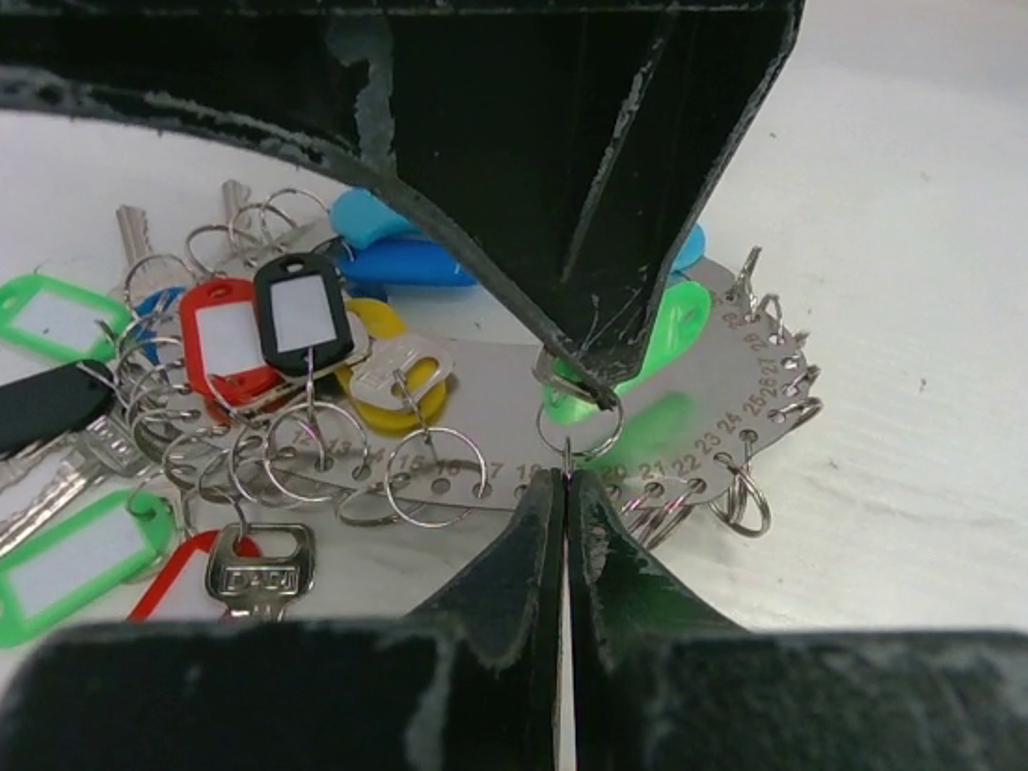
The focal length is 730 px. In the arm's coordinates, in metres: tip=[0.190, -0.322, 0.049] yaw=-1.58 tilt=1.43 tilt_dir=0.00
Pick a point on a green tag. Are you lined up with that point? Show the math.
Green tag: pixel (90, 552)
Where the gripper would land if it went straight down: (571, 546)
Error right in the image ≈ -0.117 m
Error up in the image ≈ -0.002 m
Image right, in the arm's axes = (cos(yaw), sin(yaw)) = (cos(-1.58), sin(-1.58)) = (-0.009, -1.000)
Image up, in the arm's axes = (-sin(yaw), cos(yaw)) = (1.000, -0.009)
Move = error right × image right + error up × image up = -0.117 × (-0.009, -1.000) + (-0.002) × (1.000, -0.009) = (-0.001, 0.117) m
Goal = tip + move = (0.190, -0.322) + (-0.001, 0.117) = (0.189, -0.205) m
Length of the move = √((-0.001)² + 0.117²) = 0.117 m
Lined up (within 0.02 m)? 0.117 ≥ 0.02, so no
